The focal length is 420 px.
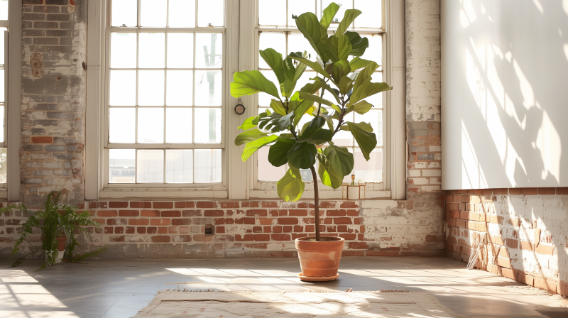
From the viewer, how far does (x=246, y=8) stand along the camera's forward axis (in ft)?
14.0

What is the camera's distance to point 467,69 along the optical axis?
3.69 meters

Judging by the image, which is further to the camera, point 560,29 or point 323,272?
point 323,272

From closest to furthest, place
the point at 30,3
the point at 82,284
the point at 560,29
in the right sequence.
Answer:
the point at 560,29 → the point at 82,284 → the point at 30,3

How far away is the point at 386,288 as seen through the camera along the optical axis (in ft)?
9.36

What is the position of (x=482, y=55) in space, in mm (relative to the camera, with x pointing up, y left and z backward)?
(837, -1598, -3420)

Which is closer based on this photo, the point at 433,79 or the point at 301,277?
the point at 301,277

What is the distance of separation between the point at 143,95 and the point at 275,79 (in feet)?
4.43

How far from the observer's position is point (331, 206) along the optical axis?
4188 mm

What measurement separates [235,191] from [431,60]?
2.37m

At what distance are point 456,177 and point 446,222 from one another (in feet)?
1.79

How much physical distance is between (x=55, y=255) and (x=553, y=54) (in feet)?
13.2

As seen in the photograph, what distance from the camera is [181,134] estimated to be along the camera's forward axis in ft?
14.1

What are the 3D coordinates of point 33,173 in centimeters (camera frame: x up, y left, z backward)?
(-14, 240, -407)

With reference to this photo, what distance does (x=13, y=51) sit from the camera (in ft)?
13.6

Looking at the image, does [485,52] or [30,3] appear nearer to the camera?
[485,52]

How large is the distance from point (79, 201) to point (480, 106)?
372 cm

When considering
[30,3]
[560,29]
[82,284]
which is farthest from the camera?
[30,3]

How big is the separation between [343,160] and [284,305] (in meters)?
1.06

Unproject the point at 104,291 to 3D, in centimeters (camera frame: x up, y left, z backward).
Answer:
(-86, 117, -277)

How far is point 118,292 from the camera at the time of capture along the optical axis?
2.73 meters

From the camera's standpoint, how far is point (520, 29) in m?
2.89

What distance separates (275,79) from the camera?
4.36 m
